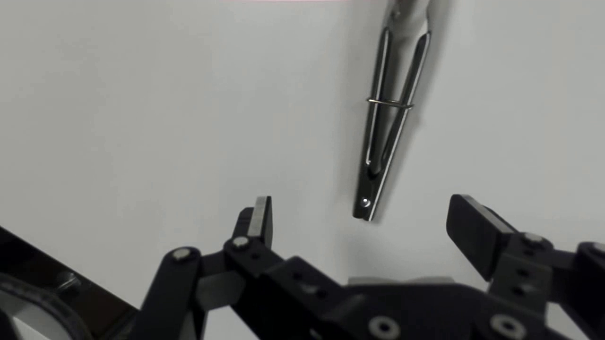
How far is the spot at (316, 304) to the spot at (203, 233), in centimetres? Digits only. 22.2
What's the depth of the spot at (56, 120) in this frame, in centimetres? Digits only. 28.6
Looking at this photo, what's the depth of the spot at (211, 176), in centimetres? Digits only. 26.5
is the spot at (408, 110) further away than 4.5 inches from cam Yes
